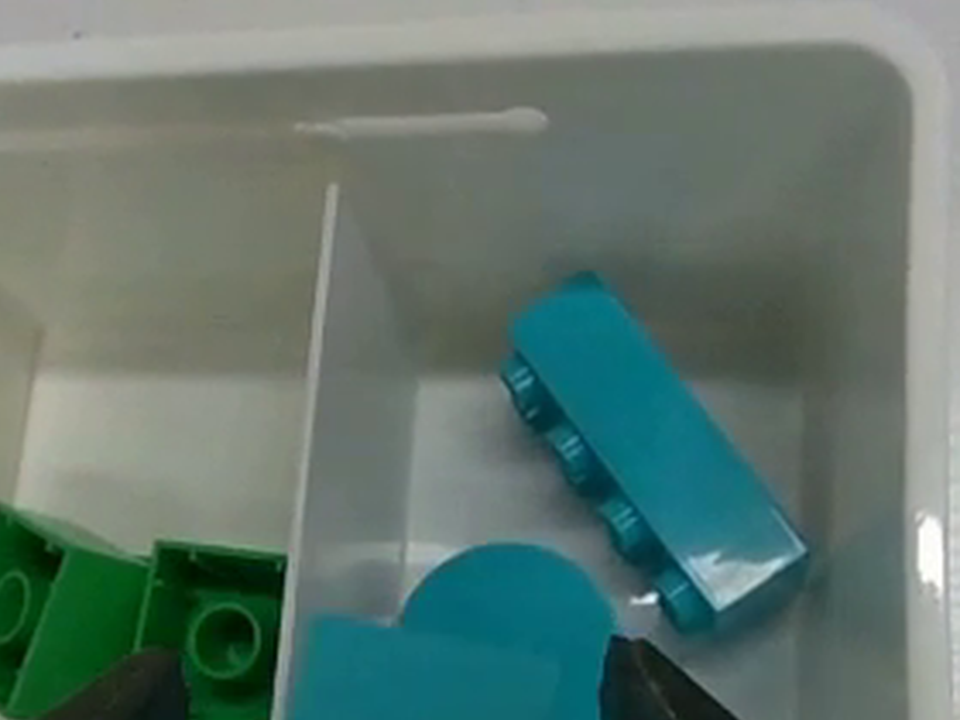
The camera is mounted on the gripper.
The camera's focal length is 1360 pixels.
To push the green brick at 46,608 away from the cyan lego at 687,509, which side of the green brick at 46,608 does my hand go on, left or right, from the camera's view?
right
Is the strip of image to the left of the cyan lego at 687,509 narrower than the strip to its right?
no
